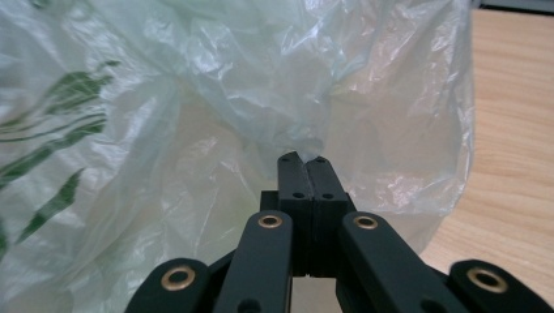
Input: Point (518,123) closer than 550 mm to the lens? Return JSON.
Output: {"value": true}
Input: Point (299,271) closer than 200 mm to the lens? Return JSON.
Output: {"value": true}
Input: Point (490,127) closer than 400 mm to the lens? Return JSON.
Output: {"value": true}
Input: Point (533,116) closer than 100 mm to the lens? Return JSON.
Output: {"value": false}
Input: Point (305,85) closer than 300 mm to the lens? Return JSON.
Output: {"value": true}
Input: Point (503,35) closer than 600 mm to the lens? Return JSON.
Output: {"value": true}
